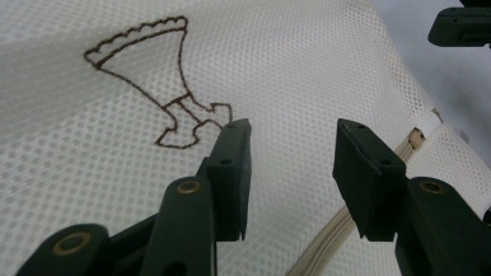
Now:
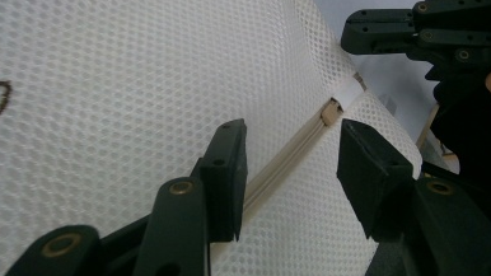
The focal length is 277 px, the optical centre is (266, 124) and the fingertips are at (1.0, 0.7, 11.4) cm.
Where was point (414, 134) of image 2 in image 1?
[488, 162]
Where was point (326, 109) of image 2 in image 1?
[413, 135]
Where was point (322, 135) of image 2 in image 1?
[411, 155]
